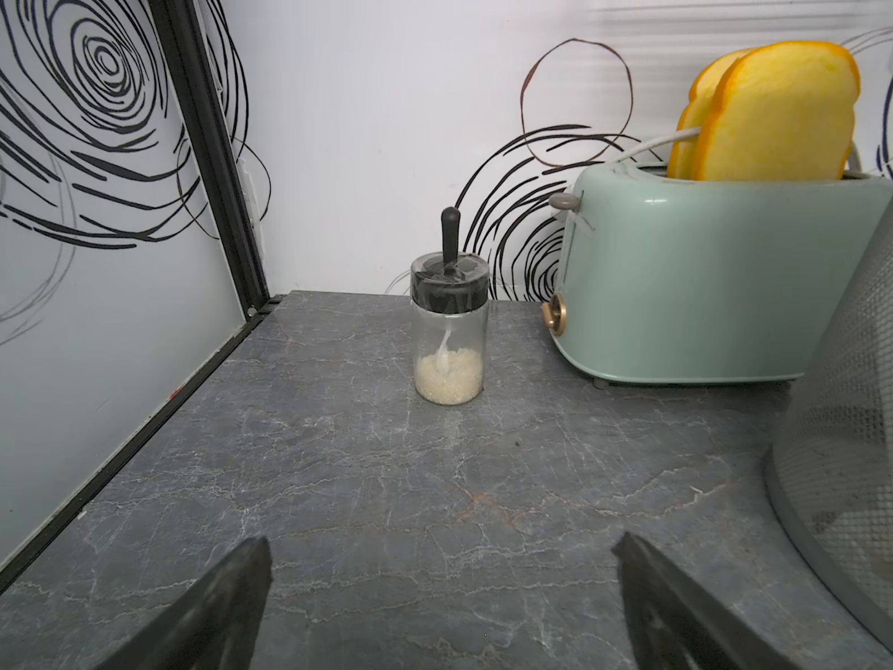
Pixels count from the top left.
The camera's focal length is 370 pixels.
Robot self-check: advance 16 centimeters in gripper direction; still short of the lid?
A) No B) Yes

B)

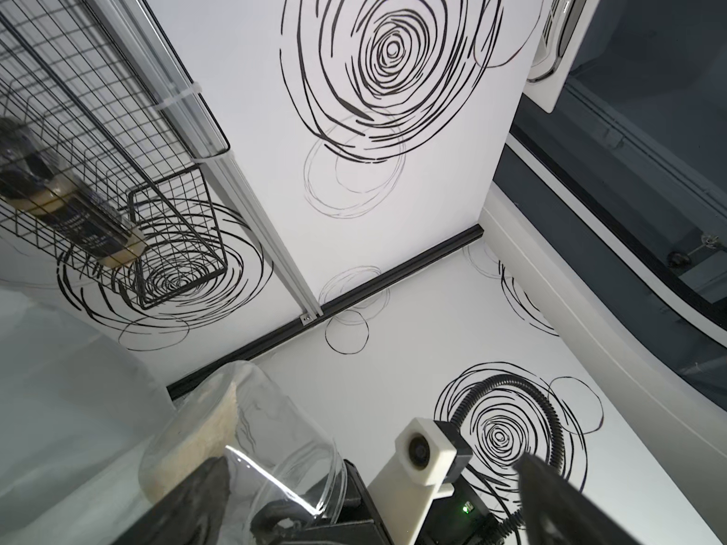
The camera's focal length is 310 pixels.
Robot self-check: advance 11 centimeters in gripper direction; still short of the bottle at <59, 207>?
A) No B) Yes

B)

